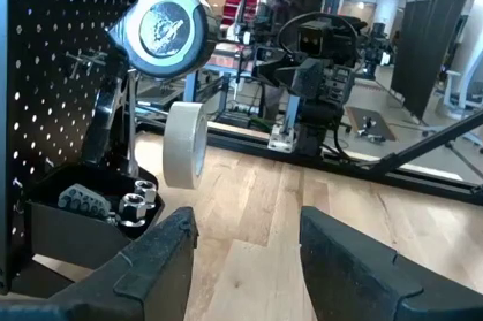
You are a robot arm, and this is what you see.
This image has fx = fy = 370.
Quick one: lateral offset from the jaws to the pale tape roll? Answer in mm. Just the number. Use signs: + is left.
=> 49
How far is it, along the gripper's heading, from the fingertips to the pale tape roll? Answer in mm. Just the number.
=> 330
